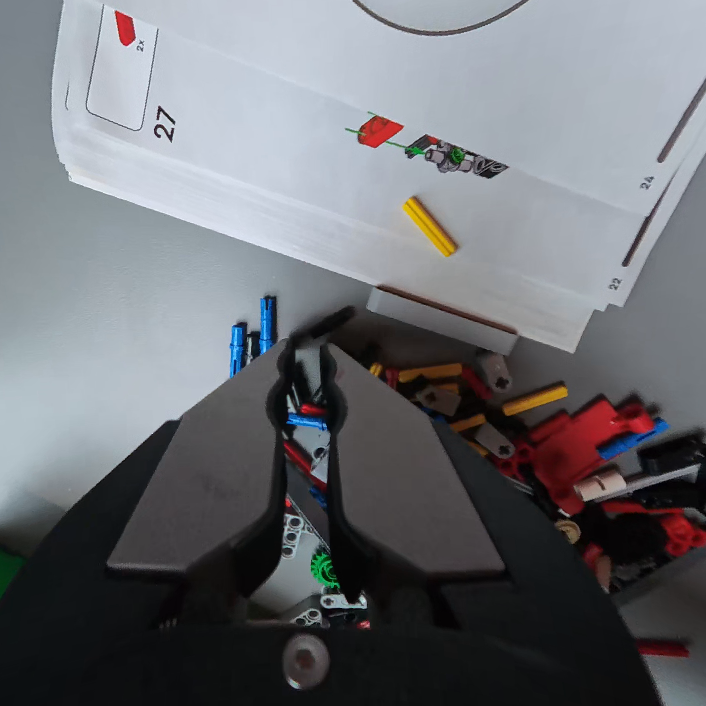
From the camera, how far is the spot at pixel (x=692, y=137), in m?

~0.141 meters

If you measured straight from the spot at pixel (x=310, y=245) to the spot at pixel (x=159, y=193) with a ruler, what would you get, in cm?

~5.6 centimeters

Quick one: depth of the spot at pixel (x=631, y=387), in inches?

~6.5 inches

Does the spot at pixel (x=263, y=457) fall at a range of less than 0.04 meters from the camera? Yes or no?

no

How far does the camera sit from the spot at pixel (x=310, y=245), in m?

~0.145 meters

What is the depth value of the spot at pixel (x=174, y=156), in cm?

~13.4 centimeters

